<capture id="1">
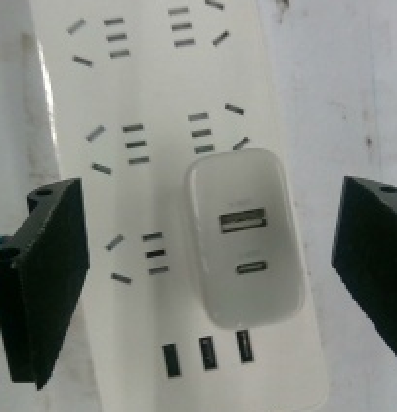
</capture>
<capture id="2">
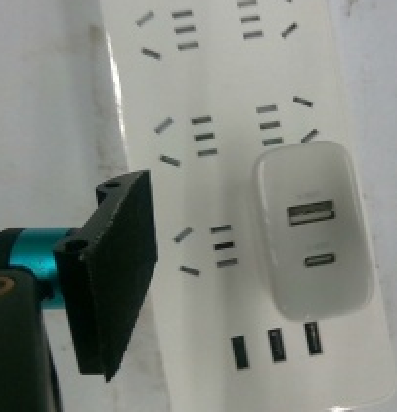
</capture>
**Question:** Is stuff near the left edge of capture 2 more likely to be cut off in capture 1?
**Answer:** yes

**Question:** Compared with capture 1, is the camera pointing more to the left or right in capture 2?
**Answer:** left

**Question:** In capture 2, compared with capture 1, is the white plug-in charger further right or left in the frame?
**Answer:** right

